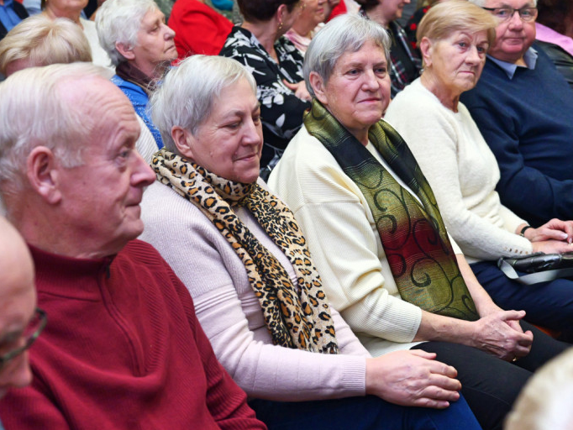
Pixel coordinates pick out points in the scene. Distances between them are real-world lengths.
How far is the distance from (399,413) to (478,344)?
1.58 feet

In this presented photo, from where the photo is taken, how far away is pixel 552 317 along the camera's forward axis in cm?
245

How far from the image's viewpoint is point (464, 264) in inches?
93.6

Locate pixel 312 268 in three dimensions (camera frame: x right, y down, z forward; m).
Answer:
(0.06, 0.12, 1.83)

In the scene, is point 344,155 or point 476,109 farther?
point 476,109

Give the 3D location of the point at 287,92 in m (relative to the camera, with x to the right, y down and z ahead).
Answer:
(0.00, -0.47, 3.10)

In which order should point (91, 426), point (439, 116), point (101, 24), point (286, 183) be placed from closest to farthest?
point (91, 426)
point (286, 183)
point (439, 116)
point (101, 24)

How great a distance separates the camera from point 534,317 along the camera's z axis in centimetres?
247

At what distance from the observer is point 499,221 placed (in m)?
2.67

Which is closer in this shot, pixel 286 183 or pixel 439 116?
pixel 286 183

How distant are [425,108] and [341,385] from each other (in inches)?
45.8

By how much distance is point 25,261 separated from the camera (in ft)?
2.99

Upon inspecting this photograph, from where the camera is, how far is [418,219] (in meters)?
2.17

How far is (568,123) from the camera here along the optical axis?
9.56ft

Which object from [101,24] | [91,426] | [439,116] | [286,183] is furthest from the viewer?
[101,24]

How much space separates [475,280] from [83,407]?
1.45 metres

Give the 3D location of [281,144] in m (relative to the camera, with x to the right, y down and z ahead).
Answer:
(-0.02, -0.27, 3.07)

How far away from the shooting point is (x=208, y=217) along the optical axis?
5.51ft

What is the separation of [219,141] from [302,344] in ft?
1.57

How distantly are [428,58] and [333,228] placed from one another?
3.11ft

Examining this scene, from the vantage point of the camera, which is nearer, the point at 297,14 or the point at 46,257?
the point at 46,257

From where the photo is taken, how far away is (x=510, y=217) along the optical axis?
2731mm

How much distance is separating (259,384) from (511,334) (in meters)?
0.77
